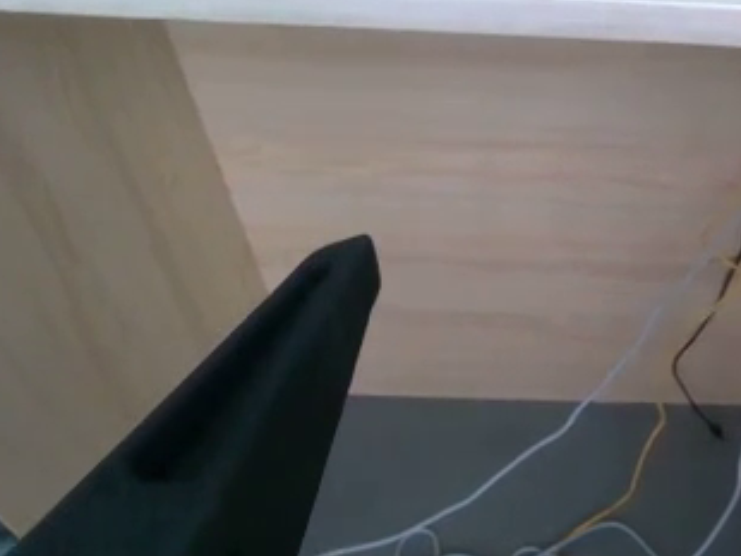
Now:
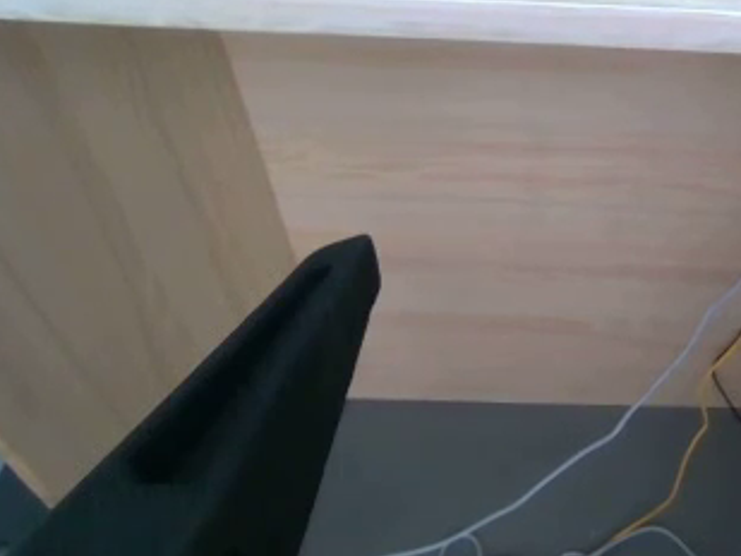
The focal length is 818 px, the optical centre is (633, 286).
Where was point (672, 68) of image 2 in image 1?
[617, 63]
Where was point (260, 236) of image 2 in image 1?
[215, 233]
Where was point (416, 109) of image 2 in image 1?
[363, 103]
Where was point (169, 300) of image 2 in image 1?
[107, 293]
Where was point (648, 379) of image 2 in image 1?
[609, 375]
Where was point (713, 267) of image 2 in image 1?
[668, 262]
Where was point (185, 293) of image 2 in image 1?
[126, 286]
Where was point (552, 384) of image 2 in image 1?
[514, 380]
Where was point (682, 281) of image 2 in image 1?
[637, 277]
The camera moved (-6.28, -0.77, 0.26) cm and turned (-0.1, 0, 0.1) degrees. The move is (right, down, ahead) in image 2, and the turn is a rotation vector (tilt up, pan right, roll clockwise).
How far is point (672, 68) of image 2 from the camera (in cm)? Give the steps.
Match in image 1: (617, 63)
Lens distortion: small
With the camera's turn undone = (617, 63) rotated by (0.1, 0, -0.1) degrees = (617, 61)
Disparity in x = 617 - 672 = -55 px
Pixels from centre = 617 - 633 = -16 px
Depth = (focal length * move right - pixels from centre * move ahead) / disparity = (818 * (-6.28) - (-16) * 0.26) / (-55) = (-5137.04 - (-4.16)) / (-55) = -5132.88 / (-55) = 93.3 cm
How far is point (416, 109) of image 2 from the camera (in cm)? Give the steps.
Match in image 1: (363, 103)
Lens distortion: small
With the camera's turn undone = (363, 103) rotated by (0.1, 0, -0.1) degrees = (363, 102)
Disparity in x = 363 - 416 = -53 px
Pixels from centre = 363 - 633 = -270 px
Depth = (focal length * move right - pixels from centre * move ahead) / disparity = (818 * (-6.28) - (-270) * 0.26) / (-53) = (-5137.04 - (-70.2)) / (-53) = -5066.84 / (-53) = 95.6 cm
